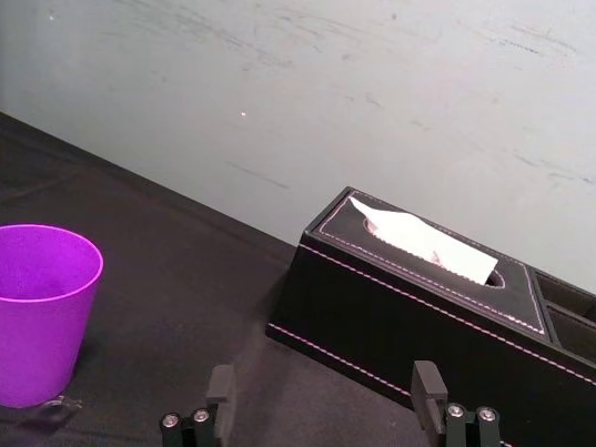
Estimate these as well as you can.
### Which object has the greater depth, the spot at (1, 432) or the spot at (204, 300)?
spot at (204, 300)

### I'm trying to figure out if the spot at (209, 413) or the spot at (377, 19) is closer to the camera. Which?
spot at (209, 413)

### depth from camera for the spot at (261, 138)
Give it in cm. Digits only.
72.8

